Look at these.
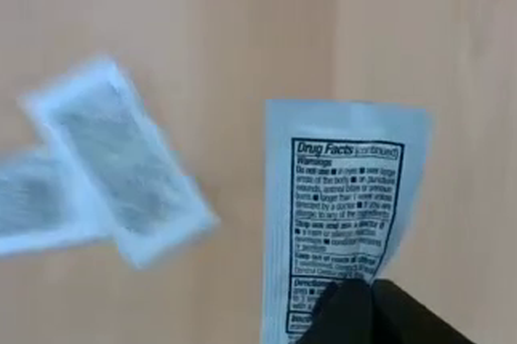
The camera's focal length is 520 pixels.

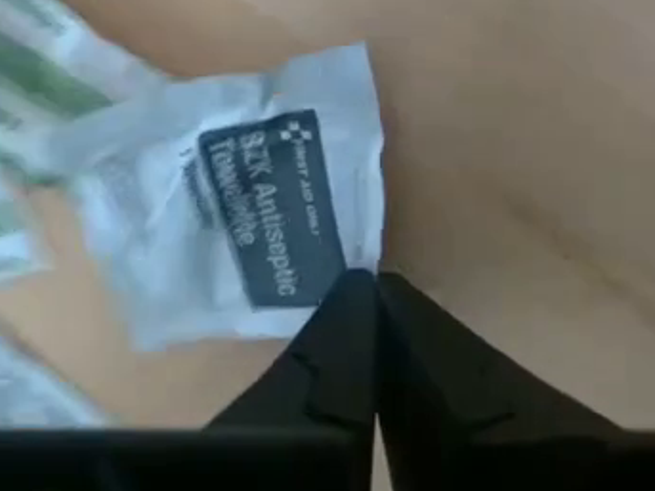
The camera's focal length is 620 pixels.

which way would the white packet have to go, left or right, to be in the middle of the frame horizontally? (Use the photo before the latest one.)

Right

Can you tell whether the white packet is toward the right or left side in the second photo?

Left

